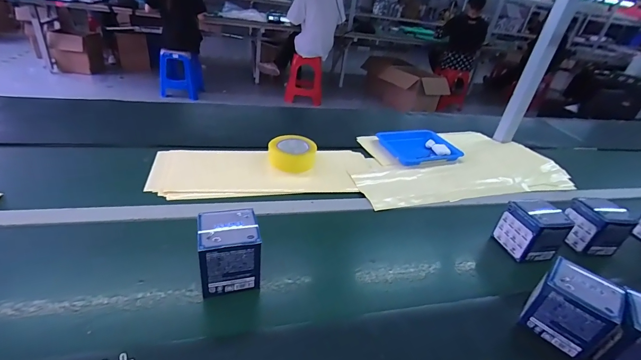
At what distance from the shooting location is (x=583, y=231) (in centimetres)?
63.2

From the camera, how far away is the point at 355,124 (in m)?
1.320

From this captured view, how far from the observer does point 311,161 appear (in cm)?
80.4

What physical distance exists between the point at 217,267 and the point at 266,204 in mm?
229

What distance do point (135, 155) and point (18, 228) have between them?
299 mm

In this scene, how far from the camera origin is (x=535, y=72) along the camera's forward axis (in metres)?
0.937

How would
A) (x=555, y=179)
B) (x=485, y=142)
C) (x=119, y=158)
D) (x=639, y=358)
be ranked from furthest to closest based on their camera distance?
(x=485, y=142) → (x=555, y=179) → (x=119, y=158) → (x=639, y=358)

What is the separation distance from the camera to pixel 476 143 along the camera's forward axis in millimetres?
1084

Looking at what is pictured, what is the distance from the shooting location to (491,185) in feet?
2.613

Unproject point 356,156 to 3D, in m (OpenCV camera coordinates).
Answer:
(0.100, -0.064, 0.876)

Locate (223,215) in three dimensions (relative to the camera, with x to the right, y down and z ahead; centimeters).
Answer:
(-14.1, 5.2, 46.0)

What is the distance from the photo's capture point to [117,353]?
1.183 ft

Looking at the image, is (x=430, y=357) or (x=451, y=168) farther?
(x=451, y=168)

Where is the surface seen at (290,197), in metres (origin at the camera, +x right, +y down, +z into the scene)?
(-0.066, 0.037, 0.678)

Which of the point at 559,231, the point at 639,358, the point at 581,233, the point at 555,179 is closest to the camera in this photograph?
the point at 639,358

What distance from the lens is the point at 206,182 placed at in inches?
27.00

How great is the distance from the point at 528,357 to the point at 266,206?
1.573 ft

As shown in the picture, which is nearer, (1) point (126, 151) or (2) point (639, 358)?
(2) point (639, 358)

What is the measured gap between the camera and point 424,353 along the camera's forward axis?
1.369 ft

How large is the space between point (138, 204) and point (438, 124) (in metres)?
1.082

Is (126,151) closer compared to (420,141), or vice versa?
(126,151)

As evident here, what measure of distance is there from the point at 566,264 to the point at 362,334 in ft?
1.050

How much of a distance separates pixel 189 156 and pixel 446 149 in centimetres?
71.0
